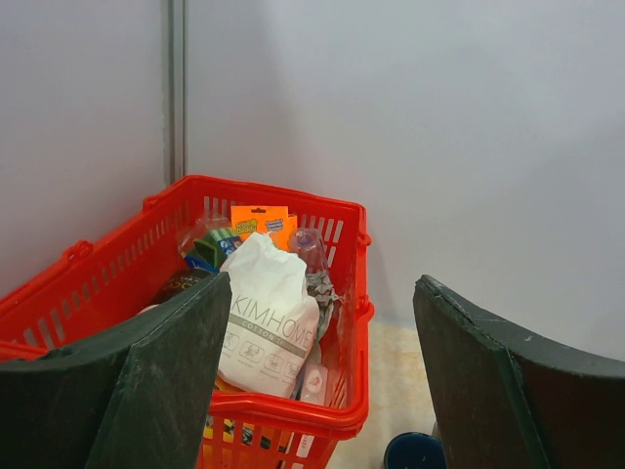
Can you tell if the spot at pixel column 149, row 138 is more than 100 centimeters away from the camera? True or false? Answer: false
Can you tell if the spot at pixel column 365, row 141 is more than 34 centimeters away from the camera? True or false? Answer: true
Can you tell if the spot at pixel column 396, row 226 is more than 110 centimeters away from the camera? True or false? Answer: false
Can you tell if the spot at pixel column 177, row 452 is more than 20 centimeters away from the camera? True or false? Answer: false
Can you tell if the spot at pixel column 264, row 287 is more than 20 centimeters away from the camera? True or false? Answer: true
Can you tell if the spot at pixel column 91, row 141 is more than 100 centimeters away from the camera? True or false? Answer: false
